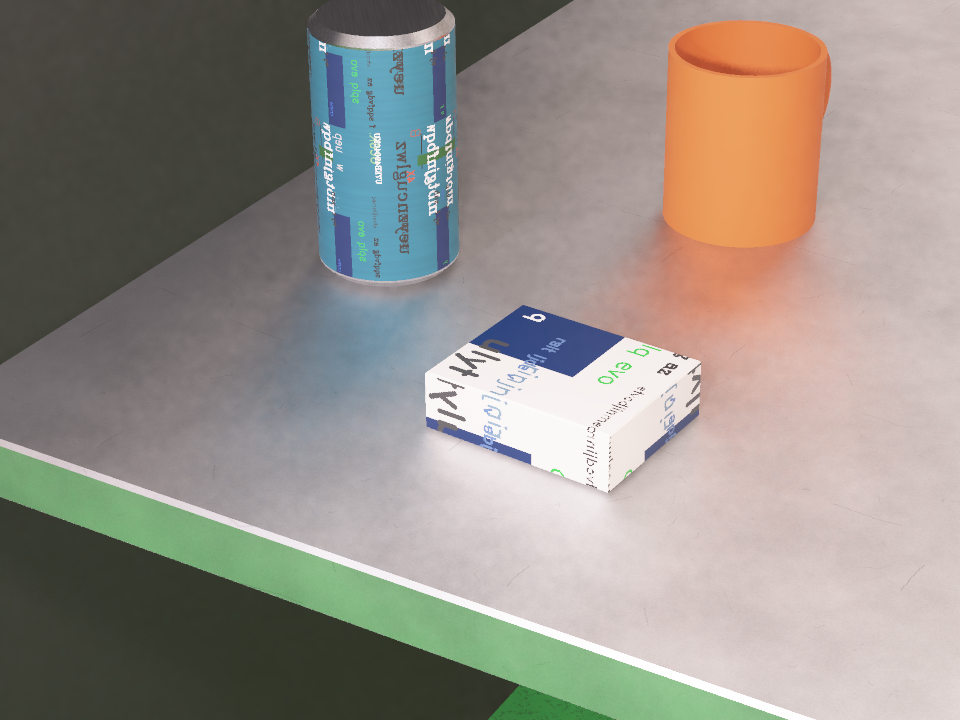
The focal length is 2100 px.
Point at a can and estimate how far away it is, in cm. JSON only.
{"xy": [385, 138], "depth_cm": 92.6}
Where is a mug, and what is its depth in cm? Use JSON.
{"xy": [744, 132], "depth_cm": 96.9}
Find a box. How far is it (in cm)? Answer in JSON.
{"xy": [563, 396], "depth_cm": 82.7}
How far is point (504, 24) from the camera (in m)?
1.518
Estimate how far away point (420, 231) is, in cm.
95.3
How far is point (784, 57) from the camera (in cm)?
101.8
